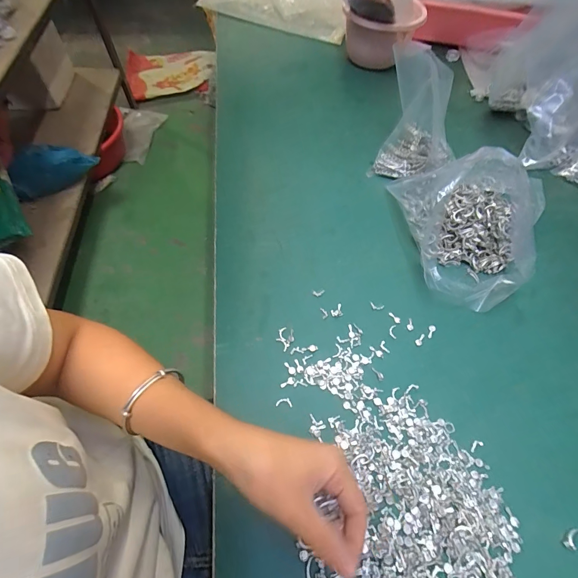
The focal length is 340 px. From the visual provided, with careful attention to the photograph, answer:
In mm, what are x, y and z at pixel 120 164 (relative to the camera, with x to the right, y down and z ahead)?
(-738, -545, 1497)

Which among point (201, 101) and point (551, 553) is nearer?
point (551, 553)

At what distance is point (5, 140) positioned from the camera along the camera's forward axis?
115.4cm

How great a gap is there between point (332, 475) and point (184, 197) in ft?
4.45

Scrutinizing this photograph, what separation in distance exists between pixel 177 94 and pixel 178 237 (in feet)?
2.67

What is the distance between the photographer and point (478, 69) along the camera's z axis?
624 mm

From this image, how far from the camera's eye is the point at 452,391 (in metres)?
0.35

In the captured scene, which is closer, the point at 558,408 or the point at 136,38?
the point at 558,408

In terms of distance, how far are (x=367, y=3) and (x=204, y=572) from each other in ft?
2.57

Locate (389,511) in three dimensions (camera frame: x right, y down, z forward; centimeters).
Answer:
(8.6, 19.0, 29.2)

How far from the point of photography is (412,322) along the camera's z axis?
1.272 feet

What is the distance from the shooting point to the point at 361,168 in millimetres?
510

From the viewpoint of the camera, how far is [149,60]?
68.53 inches

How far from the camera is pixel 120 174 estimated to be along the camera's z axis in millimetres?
1444

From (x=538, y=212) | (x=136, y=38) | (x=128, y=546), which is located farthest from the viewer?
(x=136, y=38)

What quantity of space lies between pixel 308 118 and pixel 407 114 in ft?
0.51

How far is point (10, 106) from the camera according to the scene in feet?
4.07

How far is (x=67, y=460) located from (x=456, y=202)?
474 mm

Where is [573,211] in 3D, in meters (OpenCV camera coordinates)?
(0.395, -0.108, 0.475)

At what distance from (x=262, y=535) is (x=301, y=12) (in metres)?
0.87

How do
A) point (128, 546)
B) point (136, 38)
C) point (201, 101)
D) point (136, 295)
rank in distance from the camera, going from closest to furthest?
point (128, 546), point (136, 295), point (201, 101), point (136, 38)

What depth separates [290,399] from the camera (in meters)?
0.34

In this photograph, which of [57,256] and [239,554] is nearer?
[239,554]
